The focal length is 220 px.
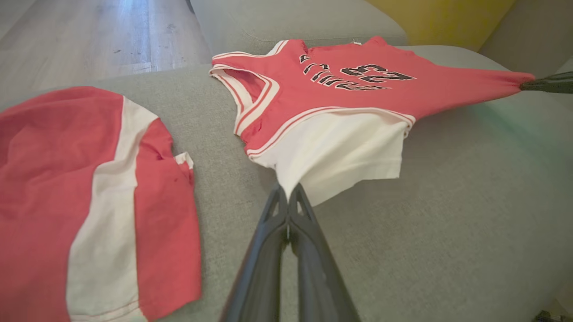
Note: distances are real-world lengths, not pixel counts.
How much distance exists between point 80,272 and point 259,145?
0.152m

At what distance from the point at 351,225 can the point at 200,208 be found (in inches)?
5.43

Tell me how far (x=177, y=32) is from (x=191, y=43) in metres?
0.154

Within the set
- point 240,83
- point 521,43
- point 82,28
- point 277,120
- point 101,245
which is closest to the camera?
point 101,245

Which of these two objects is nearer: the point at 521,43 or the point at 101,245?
the point at 101,245

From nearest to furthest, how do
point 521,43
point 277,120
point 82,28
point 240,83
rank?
point 277,120 < point 240,83 < point 521,43 < point 82,28

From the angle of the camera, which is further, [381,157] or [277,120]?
[277,120]

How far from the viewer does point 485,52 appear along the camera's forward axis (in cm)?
78.0

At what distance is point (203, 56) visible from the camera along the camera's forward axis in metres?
1.068

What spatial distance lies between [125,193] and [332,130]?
16.5 cm

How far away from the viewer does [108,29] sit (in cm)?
113.6

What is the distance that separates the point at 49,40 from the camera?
3.351ft

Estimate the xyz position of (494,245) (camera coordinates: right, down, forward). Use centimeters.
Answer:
(21.6, 7.8, 21.7)

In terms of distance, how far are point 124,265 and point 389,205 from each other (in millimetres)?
230

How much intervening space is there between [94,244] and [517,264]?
0.376 metres

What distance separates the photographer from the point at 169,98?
28.2 cm

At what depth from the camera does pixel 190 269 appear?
0.158 metres

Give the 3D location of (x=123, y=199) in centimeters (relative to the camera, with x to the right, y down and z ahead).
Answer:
(-12.3, 2.2, 16.3)

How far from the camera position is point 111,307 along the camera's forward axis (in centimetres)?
13.6

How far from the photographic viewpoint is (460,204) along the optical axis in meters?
0.234

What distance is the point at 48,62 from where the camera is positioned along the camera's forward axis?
909 millimetres

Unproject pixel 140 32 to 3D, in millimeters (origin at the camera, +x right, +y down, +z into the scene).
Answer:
(-785, -746, 1146)

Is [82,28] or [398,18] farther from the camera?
[82,28]
